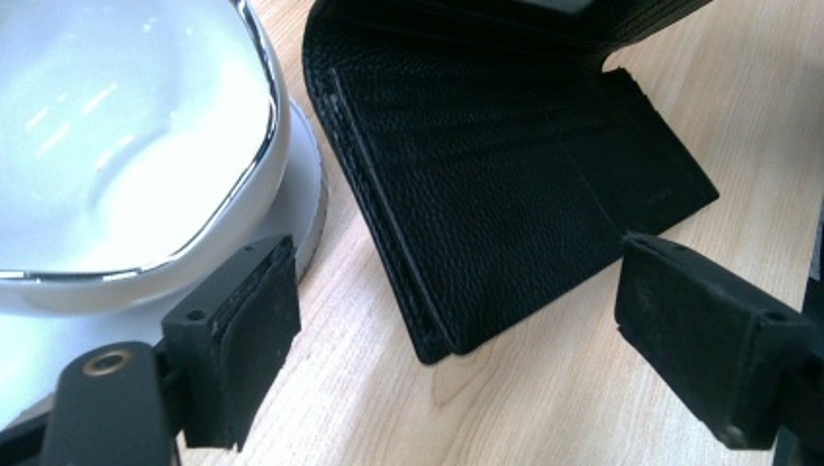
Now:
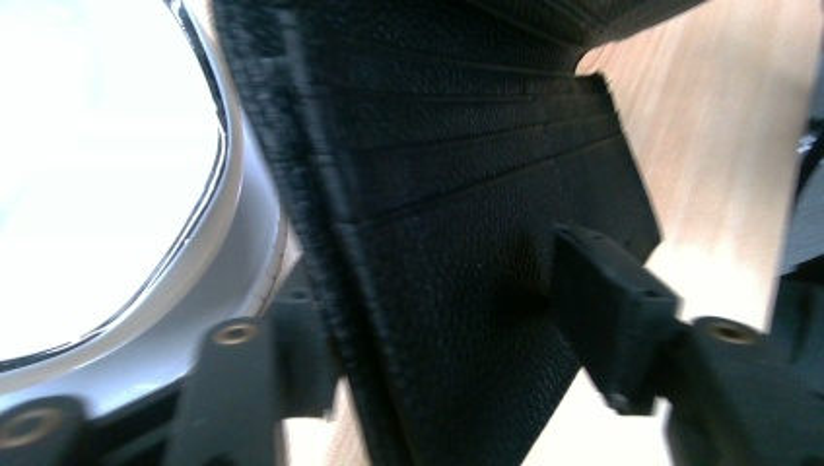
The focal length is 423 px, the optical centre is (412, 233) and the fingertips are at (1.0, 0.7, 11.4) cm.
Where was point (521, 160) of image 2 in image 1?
[523, 137]
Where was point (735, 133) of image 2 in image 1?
[761, 122]
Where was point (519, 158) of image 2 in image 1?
[520, 136]
